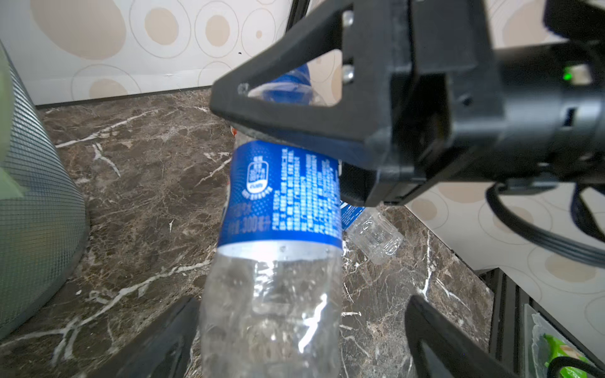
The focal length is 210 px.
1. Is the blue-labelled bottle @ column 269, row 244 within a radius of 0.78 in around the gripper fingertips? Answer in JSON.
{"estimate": false}
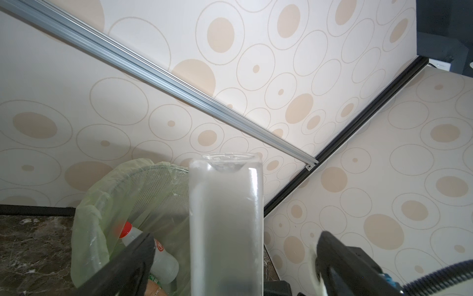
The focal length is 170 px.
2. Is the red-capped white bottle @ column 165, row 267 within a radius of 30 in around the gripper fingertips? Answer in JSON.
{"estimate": true}
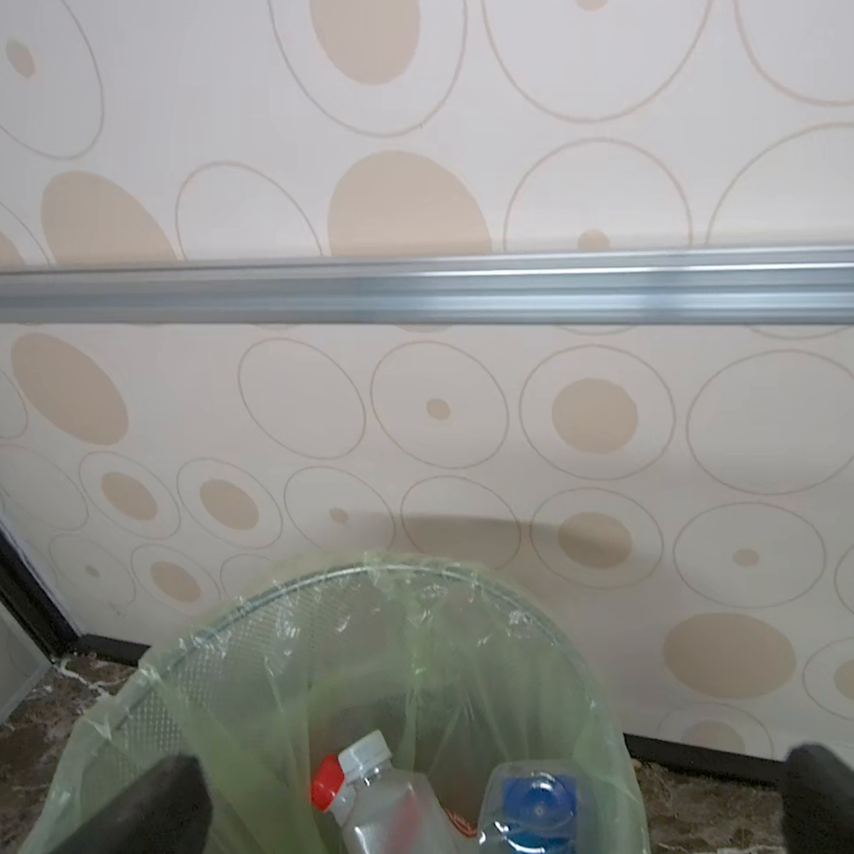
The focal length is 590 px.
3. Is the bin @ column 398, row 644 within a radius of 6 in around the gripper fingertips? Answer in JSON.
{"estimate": false}
